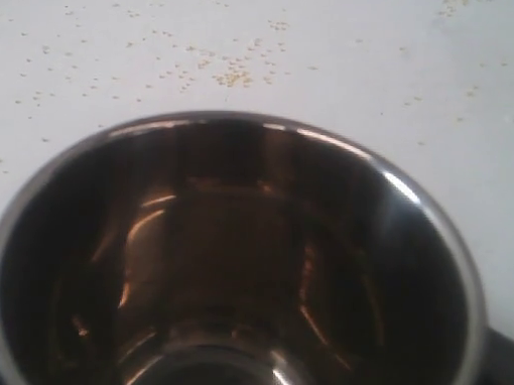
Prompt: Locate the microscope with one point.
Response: I can't find the microscope in this picture.

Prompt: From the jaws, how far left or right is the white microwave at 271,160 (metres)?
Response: I don't see any white microwave in this image.

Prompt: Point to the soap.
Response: No soap in view, so I can't say.

Prompt: Find the cup and give the pixel.
Response: 229,274

